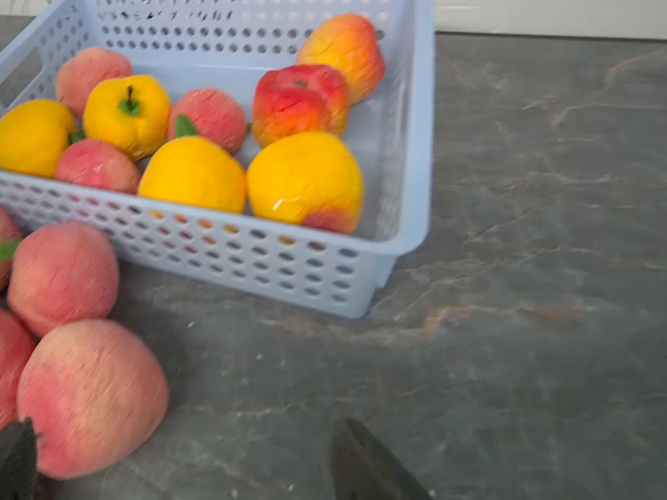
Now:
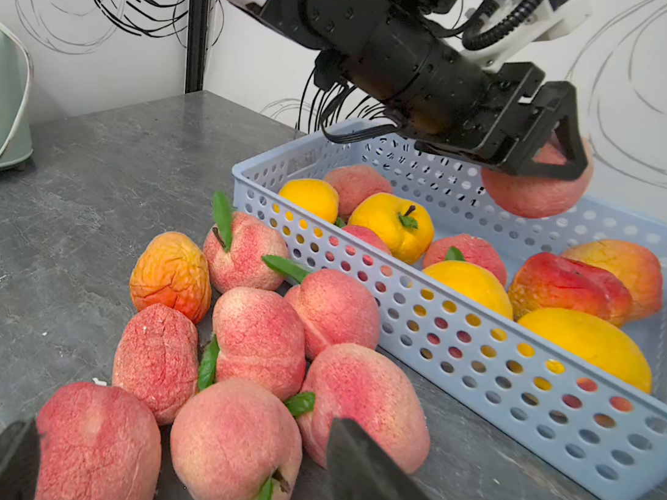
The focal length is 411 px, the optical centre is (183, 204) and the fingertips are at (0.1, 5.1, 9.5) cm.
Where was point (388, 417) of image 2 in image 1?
[83, 421]
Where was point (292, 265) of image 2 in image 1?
[6, 240]
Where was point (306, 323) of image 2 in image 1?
[24, 313]
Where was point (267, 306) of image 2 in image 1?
out of view
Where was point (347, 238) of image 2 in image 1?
[42, 185]
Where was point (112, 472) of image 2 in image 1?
out of view
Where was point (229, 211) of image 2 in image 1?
out of view
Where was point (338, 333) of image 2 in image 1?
[54, 311]
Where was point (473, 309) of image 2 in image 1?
[175, 212]
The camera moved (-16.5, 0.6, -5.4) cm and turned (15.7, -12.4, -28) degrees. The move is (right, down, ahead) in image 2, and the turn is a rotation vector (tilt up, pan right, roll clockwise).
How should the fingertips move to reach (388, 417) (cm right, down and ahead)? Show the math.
Match in image 1: (83, 421)
Lens distortion: small
With the camera's turn undone = (83, 421) rotated by (-15.7, 12.4, 28) degrees = (32, 503)
Shift in x = 32 - 388 = -356 px
Pixels from centre = 32 - 183 = -151 px
Depth = (focal length * move right - pixels from centre * move ahead) / shift = (411 * (-16.5) - (-151) * (-5.4)) / (-356) = (-6781.5 - 815.4) / (-356) = -7596.9 / (-356) = 21.3 cm
Right of the camera ≈ 10.7 cm
Down from the camera ≈ 10.4 cm
From the fingertips = (right, down, depth) - fingertips = (10.7, 10.4, 21.3) - (0.1, 5.1, 9.5) = (10.6, 5.3, 11.8) cm
Is that point where the fingertips would close? no
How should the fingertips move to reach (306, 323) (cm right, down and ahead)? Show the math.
Match in image 1: (24, 313)
Lens distortion: small
With the camera's turn undone = (24, 313) rotated by (-15.7, 12.4, 28) degrees = (48, 356)
Shift in x = 48 - 306 = -258 px
Pixels from centre = 48 - 183 = -135 px
Depth = (focal length * move right - pixels from centre * move ahead) / shift = (411 * (-16.5) - (-135) * (-5.4)) / (-258) = (-6781.5 - 729) / (-258) = -7510.5 / (-258) = 29.1 cm
Right of the camera ≈ 8.8 cm
Down from the camera ≈ 7.9 cm
From the fingertips = (right, down, depth) - fingertips = (8.8, 7.9, 29.1) - (0.1, 5.1, 9.5) = (8.7, 2.8, 19.6) cm
Is that point where the fingertips would close? no
